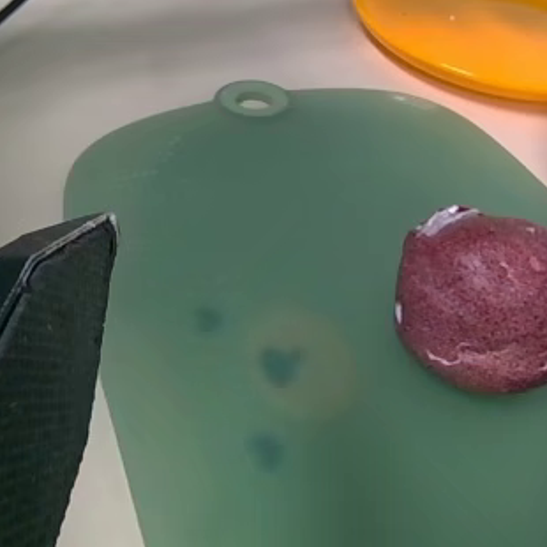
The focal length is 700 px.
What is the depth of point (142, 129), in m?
0.333
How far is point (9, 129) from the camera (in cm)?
32.7
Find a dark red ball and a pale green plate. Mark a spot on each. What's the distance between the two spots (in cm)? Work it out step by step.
Dark red ball: pixel (489, 309), depth ≈ 20.8 cm
Pale green plate: pixel (313, 477), depth ≈ 20.7 cm
Difference across the image ≈ 7.3 cm
Depth difference = 20.8 − 20.7 = 0.1 cm
Distance = √(difference across the image² + depth difference²) = √(7.3² + 0.1²) = 7.3 cm
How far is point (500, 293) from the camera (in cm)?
20.7
